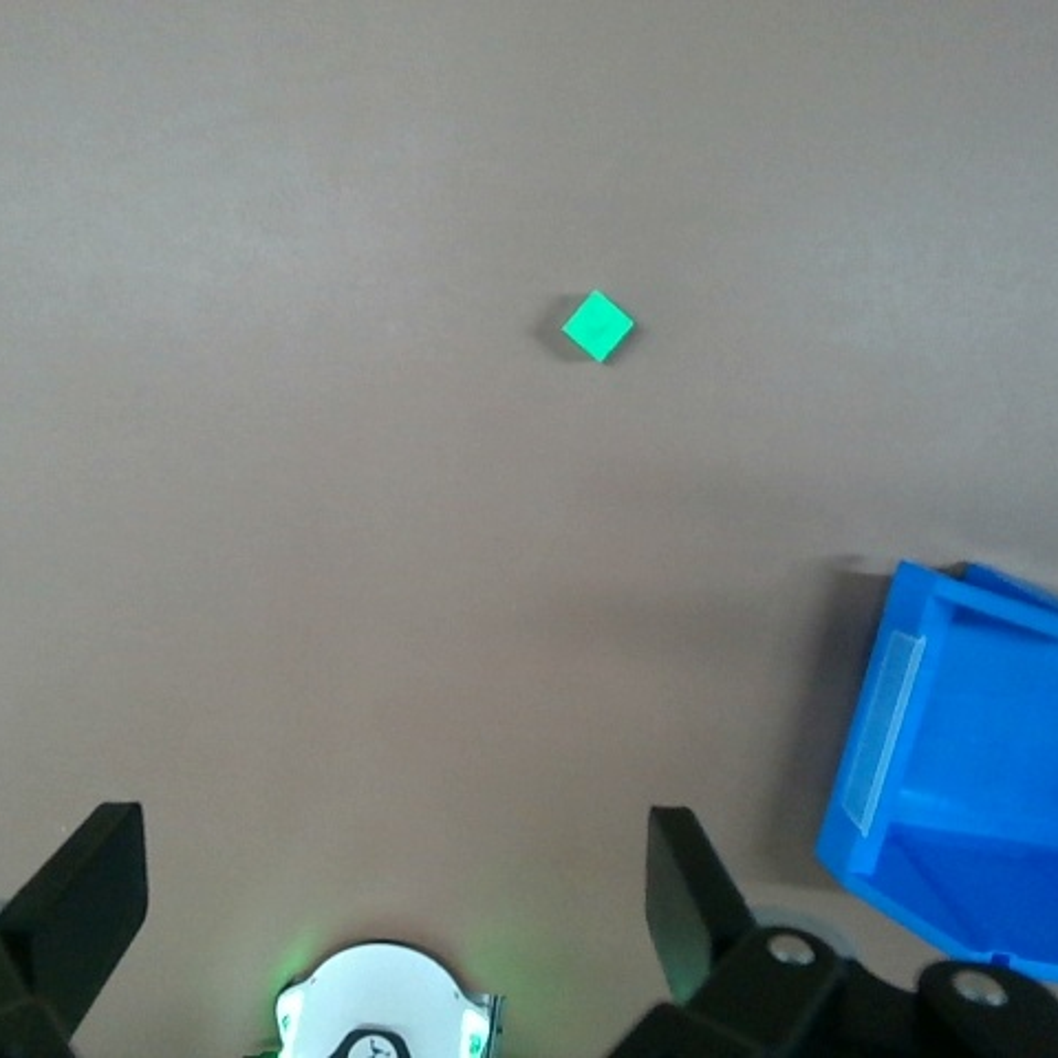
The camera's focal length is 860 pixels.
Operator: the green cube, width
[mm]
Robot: 37 mm.
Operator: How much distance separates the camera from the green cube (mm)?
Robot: 604 mm.
